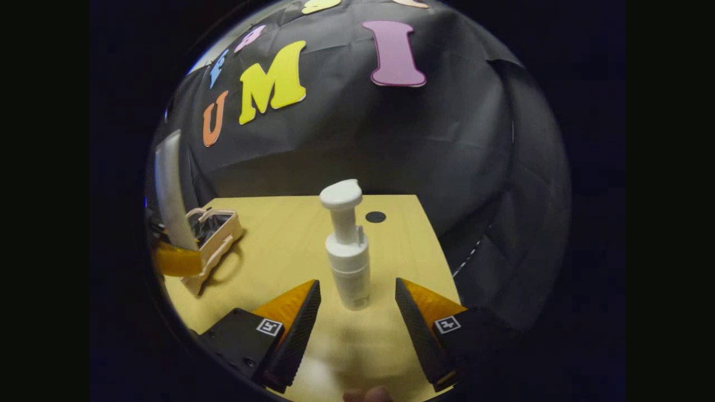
Input: More than 50 inches between the camera and point [304, 169]? Format: JSON
Output: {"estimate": false}
Input: Is point [466, 142] nearer to the point the photo was taken from than point [454, 181]? Format: JSON
Output: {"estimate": true}
Input: Tell me which of point [289, 167] and point [243, 303] sits nearer to the lens. Format: JSON
Output: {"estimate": "point [243, 303]"}
Input: how far is it point [466, 142] to point [304, 169]
Answer in inches. Format: JSON
Output: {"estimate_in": 24.3}
Input: Along the viewing direction, how far away is point [335, 92]? Answer in inches. Format: JSON
Output: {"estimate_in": 18.7}
Input: If I'm looking through this camera, how far away is point [265, 91]? Answer in inches. Format: JSON
Output: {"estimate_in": 18.8}
